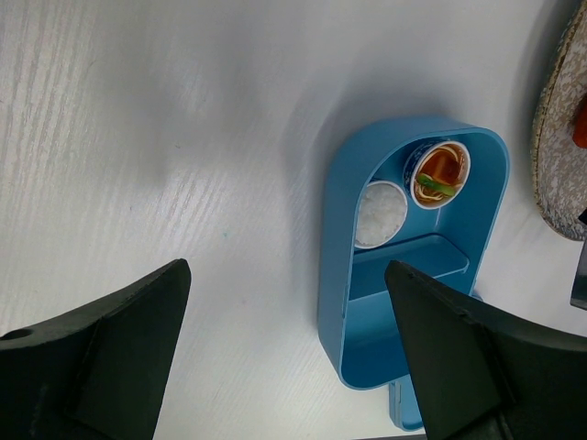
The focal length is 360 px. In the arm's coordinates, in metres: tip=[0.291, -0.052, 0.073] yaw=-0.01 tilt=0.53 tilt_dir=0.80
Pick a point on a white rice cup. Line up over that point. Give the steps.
White rice cup: pixel (390, 225)
Spot straight below the gripper: (249, 207)
Gap right in the picture ≈ 0.076 m
Gap up in the picture ≈ -0.011 m
Picture right, in the arm's axes = (cos(yaw), sin(yaw)) = (cos(-0.01), sin(-0.01)) = (1.000, -0.010)
Picture up, in the arm's axes = (-sin(yaw), cos(yaw)) = (0.010, 1.000)
Move = gap right × picture right + gap up × picture up = 0.076 × (1.000, -0.010) + (-0.011) × (0.010, 1.000) = (0.076, -0.012) m
New position = tip + move = (0.291, -0.052) + (0.076, -0.012) = (0.367, -0.064) m
Length of the move = √(0.076² + (-0.012)²) = 0.077 m
Already lined up (within 0.02 m)? 0.077 ≥ 0.02, so no
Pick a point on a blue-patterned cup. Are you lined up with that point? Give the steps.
Blue-patterned cup: pixel (413, 165)
Spot straight below the gripper: (249, 207)
Gap right in the picture ≈ 0.090 m
Gap up in the picture ≈ 0.022 m
Picture right, in the arm's axes = (cos(yaw), sin(yaw)) = (cos(-0.01), sin(-0.01)) = (1.000, -0.010)
Picture up, in the arm's axes = (-sin(yaw), cos(yaw)) = (0.010, 1.000)
Move = gap right × picture right + gap up × picture up = 0.090 × (1.000, -0.010) + 0.022 × (0.010, 1.000) = (0.090, 0.021) m
New position = tip + move = (0.291, -0.052) + (0.090, 0.021) = (0.381, -0.031) m
Length of the move = √(0.090² + 0.021²) = 0.092 m
Lined up (within 0.02 m)? 0.092 ≥ 0.02, so no
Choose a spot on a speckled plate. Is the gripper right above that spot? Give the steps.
Speckled plate: pixel (559, 162)
Spot straight below the gripper: (249, 207)
Gap right in the picture ≈ 0.243 m
Gap up in the picture ≈ 0.001 m
Picture right, in the arm's axes = (cos(yaw), sin(yaw)) = (cos(-0.01), sin(-0.01)) = (1.000, -0.010)
Picture up, in the arm's axes = (-sin(yaw), cos(yaw)) = (0.010, 1.000)
Move = gap right × picture right + gap up × picture up = 0.243 × (1.000, -0.010) + 0.001 × (0.010, 1.000) = (0.243, -0.001) m
New position = tip + move = (0.291, -0.052) + (0.243, -0.001) = (0.534, -0.053) m
Length of the move = √(0.243² + (-0.001)²) = 0.243 m
Lined up (within 0.02 m)? 0.243 ≥ 0.02, so no
